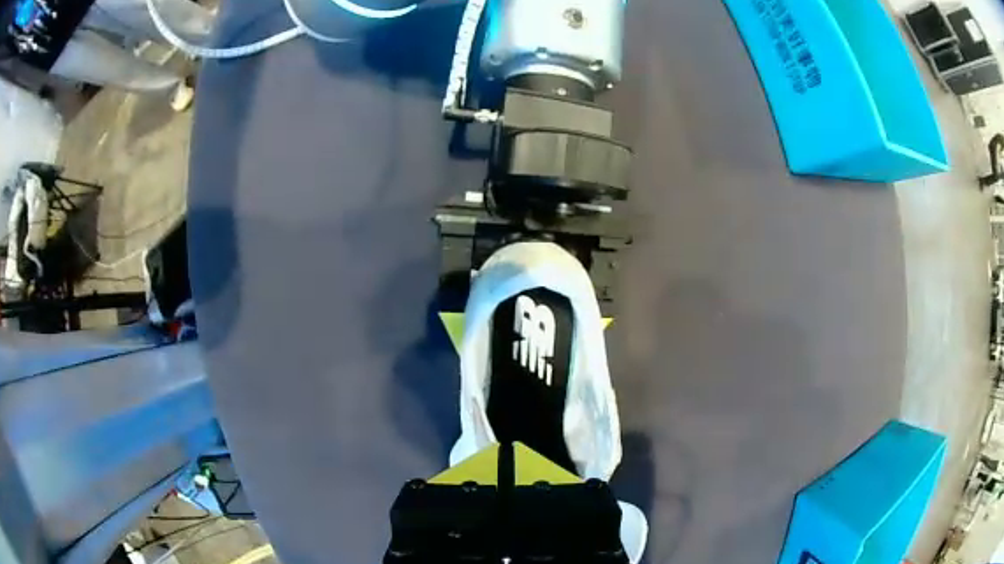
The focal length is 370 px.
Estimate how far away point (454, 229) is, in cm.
23.0
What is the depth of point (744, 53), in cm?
29.5
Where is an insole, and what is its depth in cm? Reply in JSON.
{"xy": [531, 324], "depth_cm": 25.2}
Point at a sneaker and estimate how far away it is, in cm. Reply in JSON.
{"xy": [537, 385], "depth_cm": 25.6}
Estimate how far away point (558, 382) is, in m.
0.254
